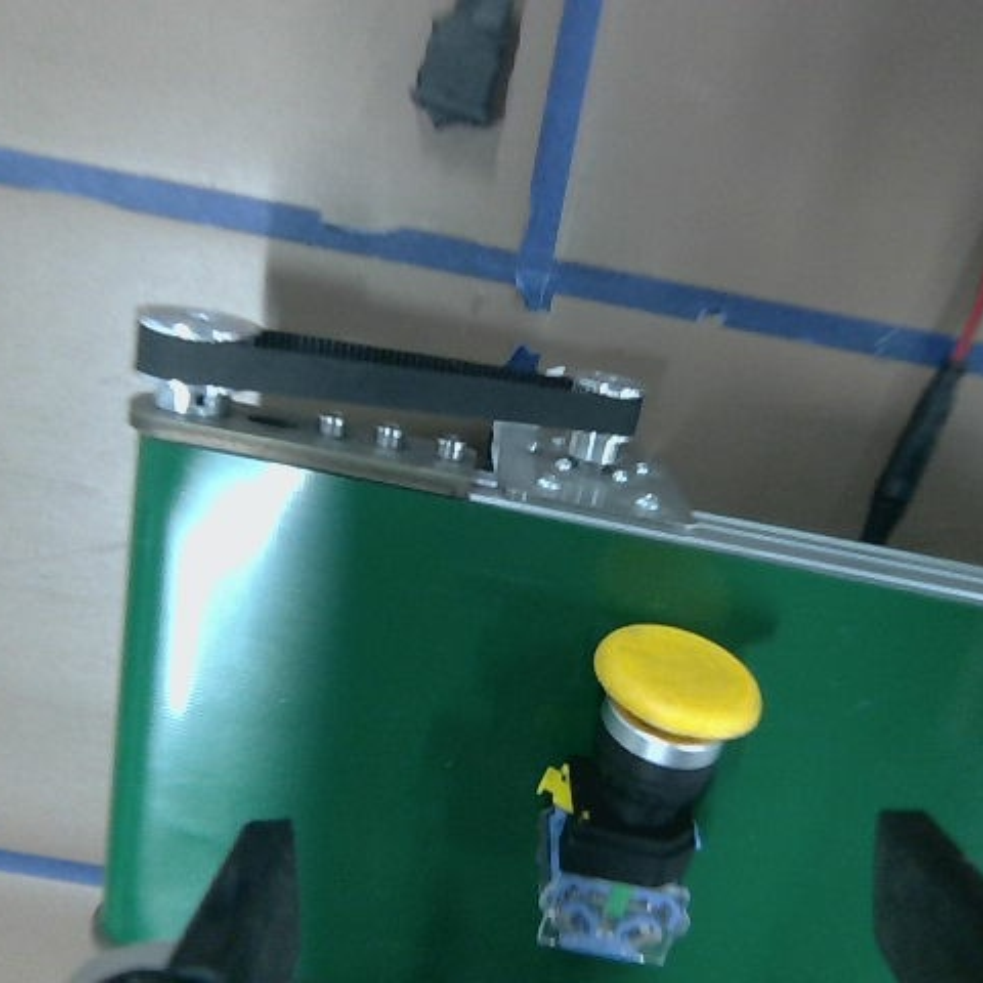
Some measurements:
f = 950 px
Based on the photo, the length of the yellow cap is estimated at 0.040 meters.
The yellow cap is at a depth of 0.218 meters.
